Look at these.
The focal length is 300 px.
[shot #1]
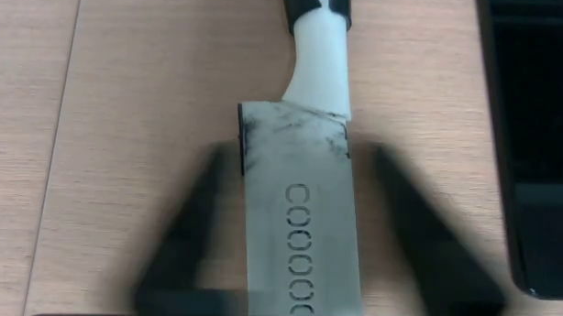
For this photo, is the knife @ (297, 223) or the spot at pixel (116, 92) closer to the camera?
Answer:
The knife @ (297, 223)
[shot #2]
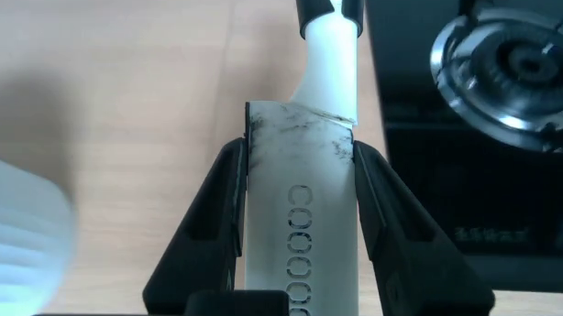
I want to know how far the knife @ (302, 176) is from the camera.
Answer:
5 in
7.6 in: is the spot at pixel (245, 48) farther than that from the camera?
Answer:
Yep
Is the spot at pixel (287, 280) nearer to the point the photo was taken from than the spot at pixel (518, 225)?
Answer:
Yep
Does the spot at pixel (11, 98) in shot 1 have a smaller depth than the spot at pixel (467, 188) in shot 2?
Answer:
Yep
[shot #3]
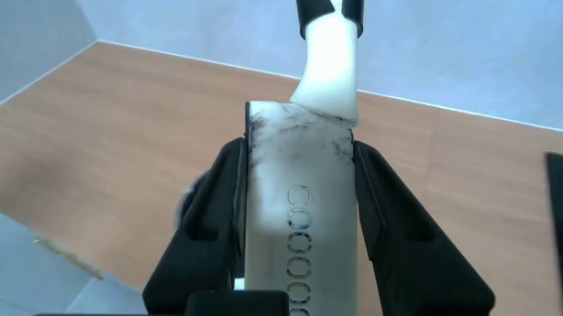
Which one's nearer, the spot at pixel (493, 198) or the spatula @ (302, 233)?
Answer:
The spatula @ (302, 233)
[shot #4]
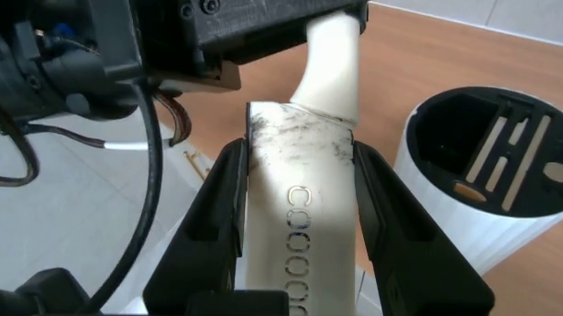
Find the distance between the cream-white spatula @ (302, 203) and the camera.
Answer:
5 in
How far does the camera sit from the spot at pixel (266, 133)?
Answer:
6 in
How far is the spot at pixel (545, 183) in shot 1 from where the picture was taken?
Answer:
6 in
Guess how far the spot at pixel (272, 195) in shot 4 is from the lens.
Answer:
5 in
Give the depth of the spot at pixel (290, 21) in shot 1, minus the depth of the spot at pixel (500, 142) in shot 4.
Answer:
-5 in
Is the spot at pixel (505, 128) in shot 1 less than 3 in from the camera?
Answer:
Nope
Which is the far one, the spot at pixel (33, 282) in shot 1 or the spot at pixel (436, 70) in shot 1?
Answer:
The spot at pixel (436, 70) in shot 1
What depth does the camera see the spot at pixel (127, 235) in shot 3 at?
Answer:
22 in
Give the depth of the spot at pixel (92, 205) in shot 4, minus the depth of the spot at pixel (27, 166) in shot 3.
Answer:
12 in
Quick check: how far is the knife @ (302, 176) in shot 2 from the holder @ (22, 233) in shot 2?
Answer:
10 in
